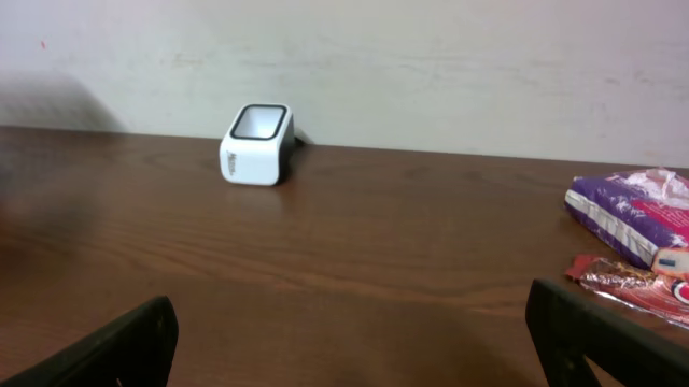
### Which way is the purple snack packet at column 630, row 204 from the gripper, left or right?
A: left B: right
B

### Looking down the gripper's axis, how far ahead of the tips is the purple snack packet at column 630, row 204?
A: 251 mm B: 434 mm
A

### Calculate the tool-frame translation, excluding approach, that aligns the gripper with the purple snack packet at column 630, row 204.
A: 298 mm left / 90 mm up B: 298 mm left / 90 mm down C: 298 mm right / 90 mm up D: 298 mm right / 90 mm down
D

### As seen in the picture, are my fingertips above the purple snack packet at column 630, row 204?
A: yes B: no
B

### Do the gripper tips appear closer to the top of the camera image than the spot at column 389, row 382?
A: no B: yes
B

